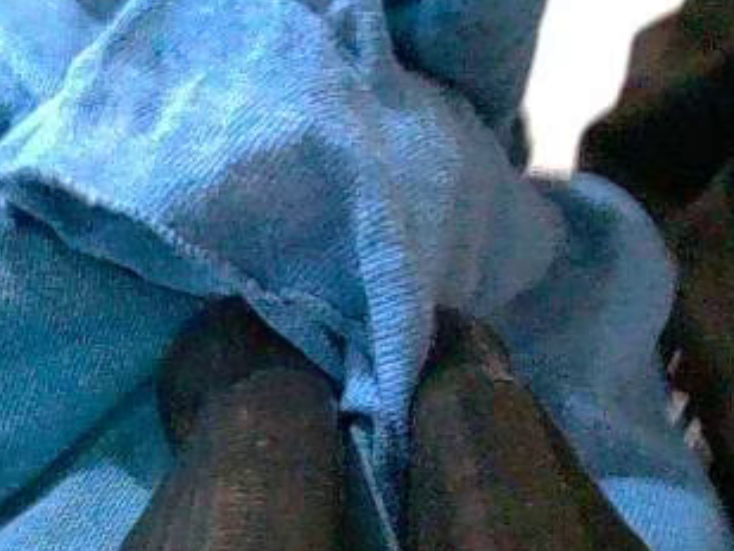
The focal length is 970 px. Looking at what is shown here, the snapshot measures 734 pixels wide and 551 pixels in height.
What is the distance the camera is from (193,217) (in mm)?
88

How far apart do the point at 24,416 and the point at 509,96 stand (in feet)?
0.243

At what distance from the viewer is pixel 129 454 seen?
4.06 inches

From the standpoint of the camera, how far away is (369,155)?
0.090 metres

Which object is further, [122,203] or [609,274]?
[609,274]

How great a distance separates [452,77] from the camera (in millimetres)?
121

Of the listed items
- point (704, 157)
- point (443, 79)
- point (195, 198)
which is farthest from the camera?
point (704, 157)

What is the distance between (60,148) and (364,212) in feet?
0.103

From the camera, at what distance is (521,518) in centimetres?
6.6

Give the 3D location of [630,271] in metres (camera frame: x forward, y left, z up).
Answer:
(0.156, -0.041, 0.000)

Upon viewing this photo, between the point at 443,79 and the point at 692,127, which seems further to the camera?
the point at 692,127

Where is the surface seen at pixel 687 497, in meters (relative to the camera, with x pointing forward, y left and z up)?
(0.127, -0.041, -0.028)

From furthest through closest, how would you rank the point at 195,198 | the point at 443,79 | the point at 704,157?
1. the point at 704,157
2. the point at 443,79
3. the point at 195,198

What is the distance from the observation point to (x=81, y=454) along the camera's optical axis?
0.340 feet

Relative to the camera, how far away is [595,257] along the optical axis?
0.514 feet

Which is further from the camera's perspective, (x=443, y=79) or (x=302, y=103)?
(x=443, y=79)

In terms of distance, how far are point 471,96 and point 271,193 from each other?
4.5 centimetres

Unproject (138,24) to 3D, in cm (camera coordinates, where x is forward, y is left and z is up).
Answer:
(10.5, 2.5, 2.8)

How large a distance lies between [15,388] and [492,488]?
0.188 ft

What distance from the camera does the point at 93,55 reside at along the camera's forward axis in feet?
0.336

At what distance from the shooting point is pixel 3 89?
116mm

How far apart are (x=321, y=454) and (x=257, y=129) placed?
33mm

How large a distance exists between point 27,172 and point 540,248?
0.238ft
